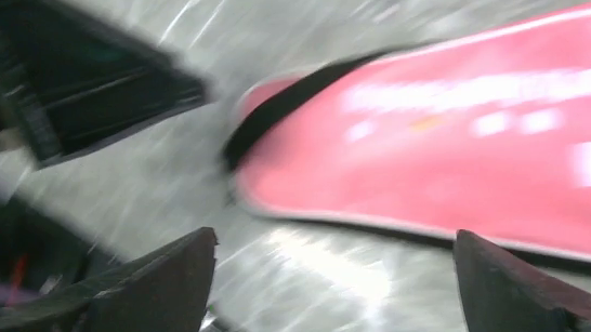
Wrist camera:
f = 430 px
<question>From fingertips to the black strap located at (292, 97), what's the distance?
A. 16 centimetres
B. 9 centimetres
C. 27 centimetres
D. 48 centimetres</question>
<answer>A.</answer>
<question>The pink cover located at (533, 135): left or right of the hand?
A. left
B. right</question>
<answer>B.</answer>
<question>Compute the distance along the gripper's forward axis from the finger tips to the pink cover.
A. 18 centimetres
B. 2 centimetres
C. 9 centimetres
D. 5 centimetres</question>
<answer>C.</answer>
